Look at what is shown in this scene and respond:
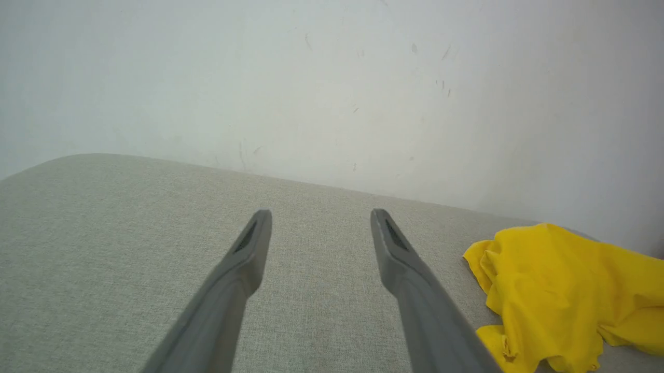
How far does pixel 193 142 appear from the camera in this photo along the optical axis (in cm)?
57.7

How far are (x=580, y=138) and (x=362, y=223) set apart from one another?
1.968 ft

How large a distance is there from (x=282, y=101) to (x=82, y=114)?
44.3cm

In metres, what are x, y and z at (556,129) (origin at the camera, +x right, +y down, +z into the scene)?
(0.516, -0.116, 0.560)

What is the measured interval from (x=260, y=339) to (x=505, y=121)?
621mm

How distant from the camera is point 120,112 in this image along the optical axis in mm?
543

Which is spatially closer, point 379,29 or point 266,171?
point 379,29

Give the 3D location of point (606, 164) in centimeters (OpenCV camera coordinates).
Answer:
(68.9, -4.2, 59.9)

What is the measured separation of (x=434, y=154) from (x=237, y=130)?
0.45m

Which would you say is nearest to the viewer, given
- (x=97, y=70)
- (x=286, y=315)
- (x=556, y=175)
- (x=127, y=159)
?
(x=286, y=315)

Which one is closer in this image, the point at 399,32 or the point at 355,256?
the point at 355,256

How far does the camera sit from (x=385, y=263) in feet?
0.27

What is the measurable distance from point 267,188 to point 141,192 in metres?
0.17

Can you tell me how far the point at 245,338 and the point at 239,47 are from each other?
487 mm

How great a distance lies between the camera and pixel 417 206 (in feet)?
1.47

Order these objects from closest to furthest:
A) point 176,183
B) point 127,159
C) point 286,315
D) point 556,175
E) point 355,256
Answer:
point 286,315 → point 355,256 → point 176,183 → point 127,159 → point 556,175

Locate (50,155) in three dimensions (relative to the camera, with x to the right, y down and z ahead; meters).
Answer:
(-0.667, -0.062, 0.589)

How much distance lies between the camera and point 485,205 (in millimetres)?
657

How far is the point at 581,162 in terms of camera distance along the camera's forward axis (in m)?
0.60

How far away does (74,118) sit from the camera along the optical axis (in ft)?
1.80

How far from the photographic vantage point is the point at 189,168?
1.412 feet

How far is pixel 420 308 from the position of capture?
6.3 centimetres

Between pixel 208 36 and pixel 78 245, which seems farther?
pixel 208 36
